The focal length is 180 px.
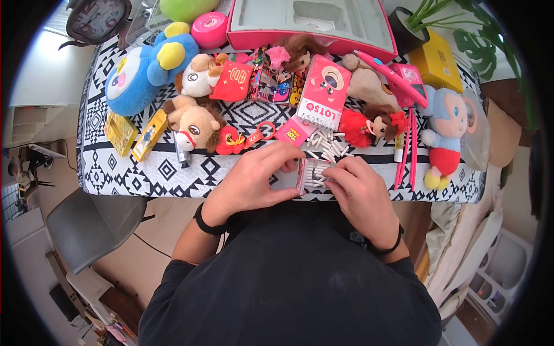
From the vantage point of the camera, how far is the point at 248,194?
259 millimetres

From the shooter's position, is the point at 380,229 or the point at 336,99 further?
the point at 336,99

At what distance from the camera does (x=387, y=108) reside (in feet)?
0.76

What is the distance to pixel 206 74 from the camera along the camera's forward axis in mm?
237

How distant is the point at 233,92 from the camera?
0.864 ft

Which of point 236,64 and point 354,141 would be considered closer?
point 236,64

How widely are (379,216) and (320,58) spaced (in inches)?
10.60

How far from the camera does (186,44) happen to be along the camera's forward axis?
22.1 cm

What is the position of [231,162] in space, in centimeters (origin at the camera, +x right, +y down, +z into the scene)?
(-7.7, -2.2, 32.3)

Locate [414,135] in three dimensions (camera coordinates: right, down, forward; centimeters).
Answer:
(31.7, -8.6, 29.7)

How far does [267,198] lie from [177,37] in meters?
0.33

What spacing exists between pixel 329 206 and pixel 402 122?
20.8cm

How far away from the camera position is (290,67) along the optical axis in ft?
0.78

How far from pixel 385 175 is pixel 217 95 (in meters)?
0.36

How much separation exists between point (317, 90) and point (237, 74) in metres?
0.14

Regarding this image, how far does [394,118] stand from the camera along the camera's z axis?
225 mm

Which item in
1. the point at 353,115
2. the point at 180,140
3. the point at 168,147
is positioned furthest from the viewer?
the point at 168,147

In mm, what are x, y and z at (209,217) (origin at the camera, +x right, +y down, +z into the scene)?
(-111, 75, 290)

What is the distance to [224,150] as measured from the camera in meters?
0.28

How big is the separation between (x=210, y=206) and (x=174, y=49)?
270 millimetres

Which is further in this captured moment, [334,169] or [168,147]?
[168,147]

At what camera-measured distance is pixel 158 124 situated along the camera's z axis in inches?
11.19

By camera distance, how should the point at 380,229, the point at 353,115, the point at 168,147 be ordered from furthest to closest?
the point at 168,147
the point at 353,115
the point at 380,229
